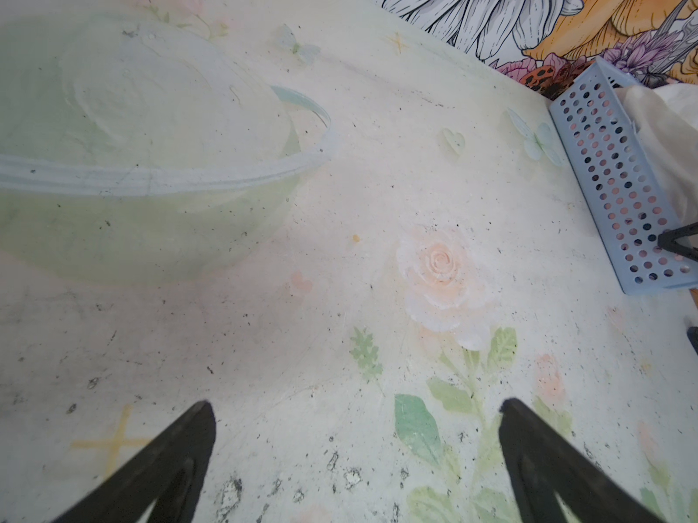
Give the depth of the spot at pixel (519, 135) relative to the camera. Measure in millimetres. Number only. 412
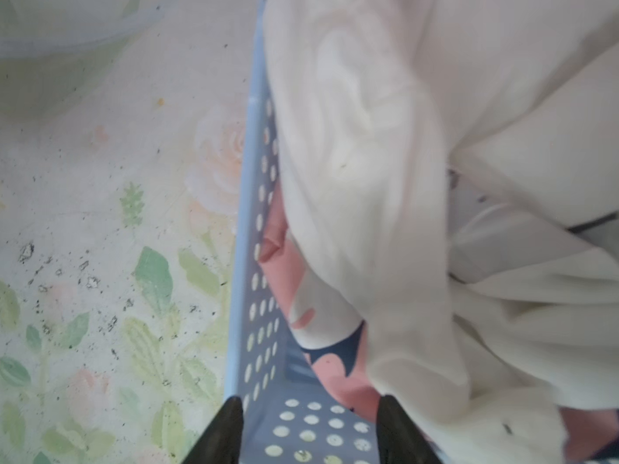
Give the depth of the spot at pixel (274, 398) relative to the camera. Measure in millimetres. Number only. 188
